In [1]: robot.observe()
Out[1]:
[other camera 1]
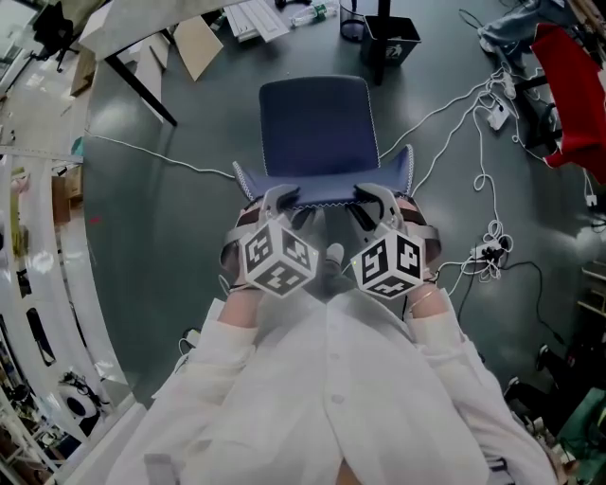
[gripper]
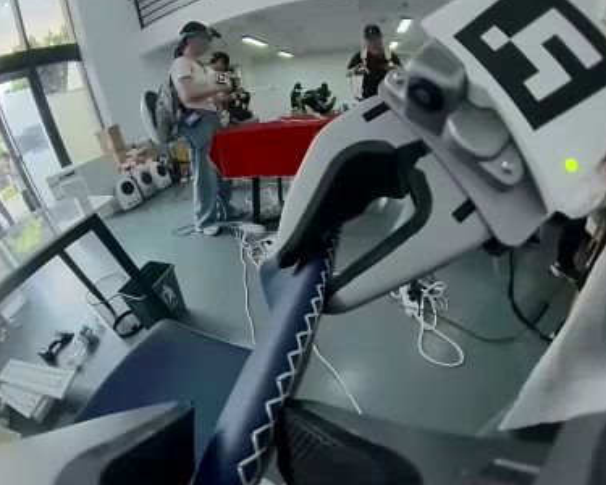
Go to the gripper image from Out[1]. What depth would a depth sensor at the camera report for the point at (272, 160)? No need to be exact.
Around 1.5 meters.
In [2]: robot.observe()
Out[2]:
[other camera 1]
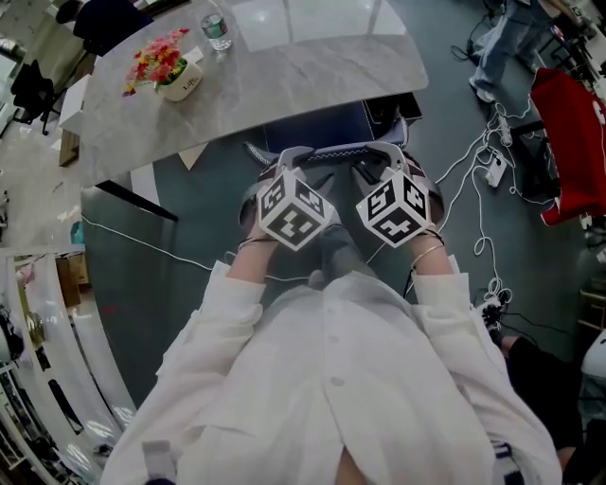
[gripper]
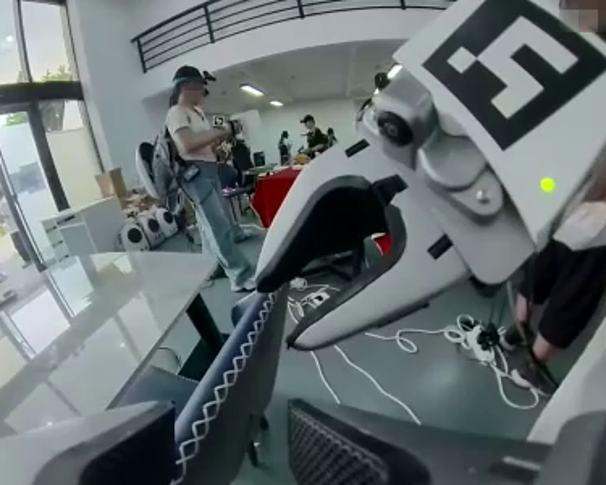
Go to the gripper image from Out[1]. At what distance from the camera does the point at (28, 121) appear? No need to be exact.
Looks like 2.0 meters.
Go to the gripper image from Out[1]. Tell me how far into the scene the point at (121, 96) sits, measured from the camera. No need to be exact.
Around 3.3 meters.
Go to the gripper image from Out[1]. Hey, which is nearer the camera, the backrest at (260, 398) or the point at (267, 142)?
Pretty sure it's the backrest at (260, 398).
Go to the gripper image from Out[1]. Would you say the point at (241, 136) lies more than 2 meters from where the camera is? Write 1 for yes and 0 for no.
0
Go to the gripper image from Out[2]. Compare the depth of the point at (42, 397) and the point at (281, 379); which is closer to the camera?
That's the point at (42, 397).
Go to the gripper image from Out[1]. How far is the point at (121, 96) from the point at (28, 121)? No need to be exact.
My estimate is 1.7 meters.
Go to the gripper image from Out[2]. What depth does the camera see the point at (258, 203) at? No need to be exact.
Depth: 1.5 meters.
